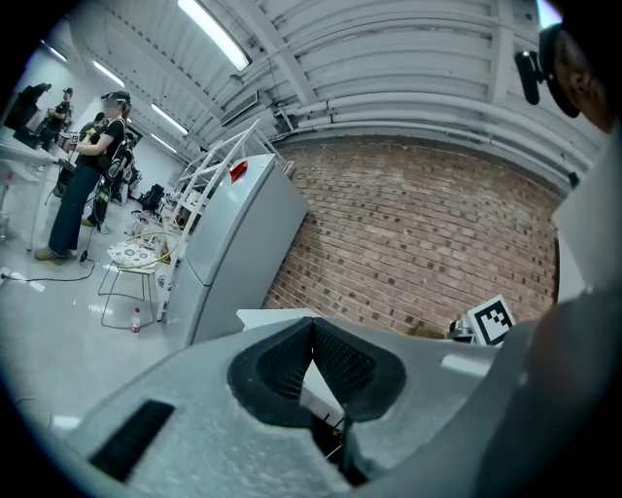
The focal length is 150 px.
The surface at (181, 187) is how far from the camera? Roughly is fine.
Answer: 281 centimeters
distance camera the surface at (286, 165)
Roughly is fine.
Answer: 156 centimeters
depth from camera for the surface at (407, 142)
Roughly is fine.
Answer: 109 centimeters
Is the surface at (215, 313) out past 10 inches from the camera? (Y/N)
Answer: Y
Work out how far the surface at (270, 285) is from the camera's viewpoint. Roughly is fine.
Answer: 114 centimeters
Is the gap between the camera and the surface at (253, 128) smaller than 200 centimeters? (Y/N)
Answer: Y
